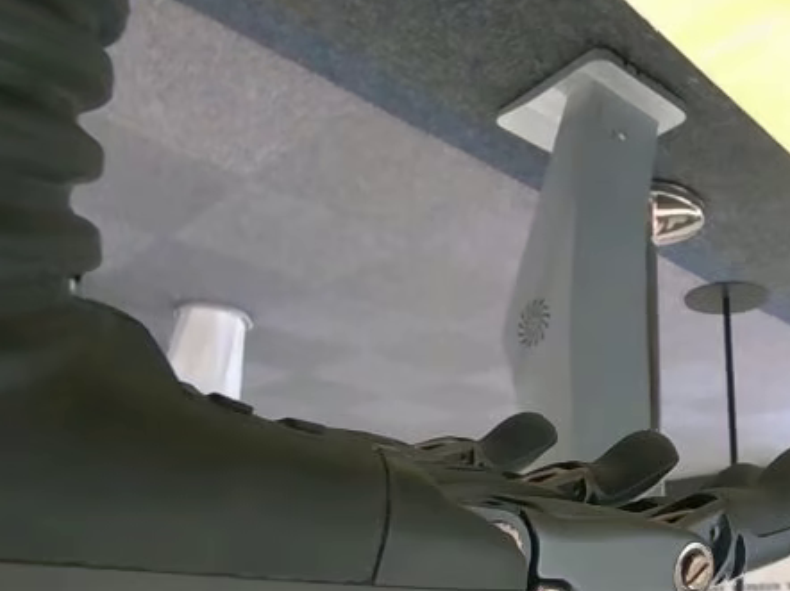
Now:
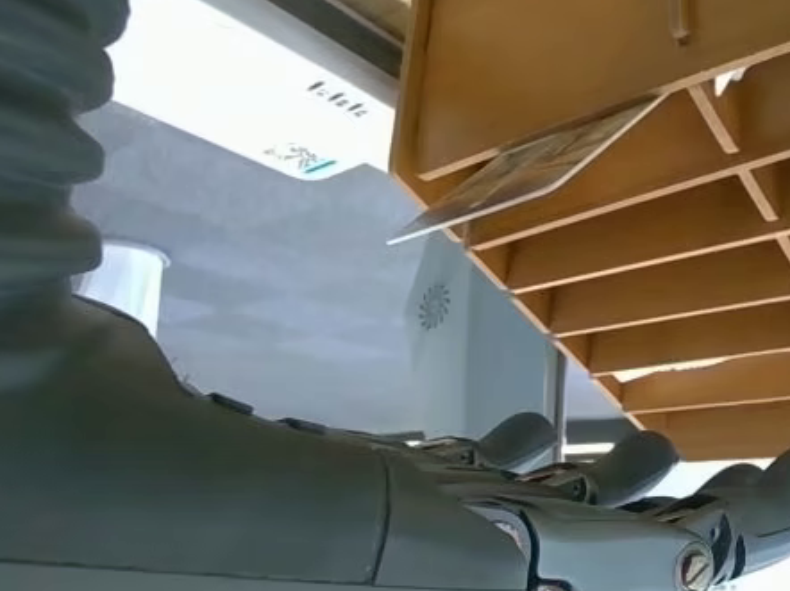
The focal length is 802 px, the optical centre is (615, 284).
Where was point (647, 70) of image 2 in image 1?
out of view
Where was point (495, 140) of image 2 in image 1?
out of view
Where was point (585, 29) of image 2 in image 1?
out of view
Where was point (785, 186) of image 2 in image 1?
out of view
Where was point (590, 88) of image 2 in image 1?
out of view
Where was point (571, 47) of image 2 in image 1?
out of view
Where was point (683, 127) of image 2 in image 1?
out of view
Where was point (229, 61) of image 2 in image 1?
out of view
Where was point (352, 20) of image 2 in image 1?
out of view
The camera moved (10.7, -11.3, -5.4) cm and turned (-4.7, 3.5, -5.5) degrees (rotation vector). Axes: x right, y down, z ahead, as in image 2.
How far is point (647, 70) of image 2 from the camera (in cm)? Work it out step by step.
In image 1: out of view, so can't triangulate
Estimated depth ≈ 19.6 cm
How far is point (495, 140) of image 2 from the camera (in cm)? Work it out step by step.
In image 1: out of view, so can't triangulate
Estimated depth ≈ 22.6 cm
